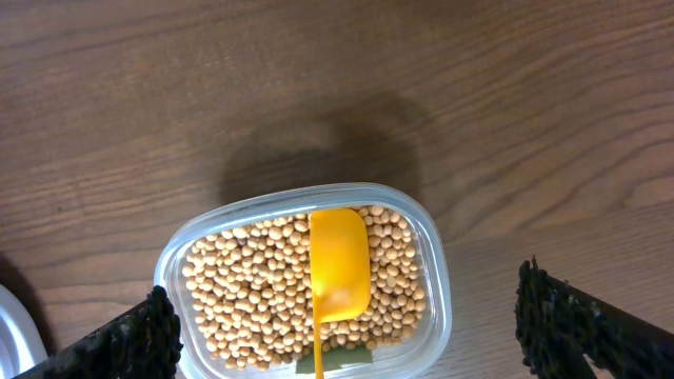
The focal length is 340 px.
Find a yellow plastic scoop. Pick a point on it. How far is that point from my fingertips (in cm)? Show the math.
Where the fingertips would meet: at (333, 313), depth ≈ 9.5 cm
Yellow plastic scoop: at (338, 252), depth ≈ 18.4 cm
Ahead = object depth − fingertip depth = 18.4 − 9.5 = 8.9 cm
Right of the fingertips ≈ 0.3 cm
Down from the fingertips ≈ 0.0 cm
Distance = √(ahead² + right² + down²) = √(8.9² + 0.3² + 0.0²) = 8.9 cm
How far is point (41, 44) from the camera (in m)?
0.238
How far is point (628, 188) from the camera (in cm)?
24.9
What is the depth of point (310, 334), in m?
0.211
